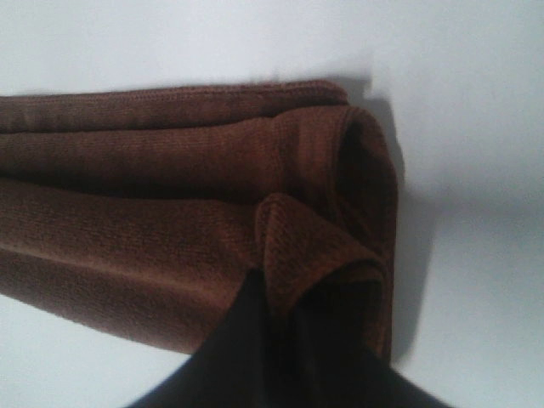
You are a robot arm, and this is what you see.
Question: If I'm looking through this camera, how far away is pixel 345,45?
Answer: 14.1 cm

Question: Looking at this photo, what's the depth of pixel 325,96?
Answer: 14.0 cm

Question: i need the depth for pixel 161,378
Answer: 21.7 cm

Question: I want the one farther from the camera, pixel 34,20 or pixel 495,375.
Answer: pixel 34,20

